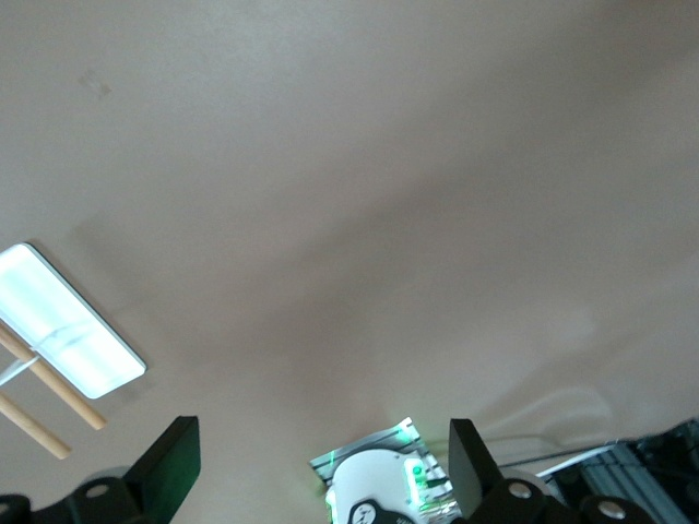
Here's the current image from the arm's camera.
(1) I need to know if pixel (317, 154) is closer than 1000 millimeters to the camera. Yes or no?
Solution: yes
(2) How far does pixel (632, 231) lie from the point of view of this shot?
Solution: 601 millimeters
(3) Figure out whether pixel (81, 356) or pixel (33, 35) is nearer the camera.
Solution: pixel (33, 35)
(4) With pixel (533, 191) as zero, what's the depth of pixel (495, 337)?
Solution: 93 millimeters
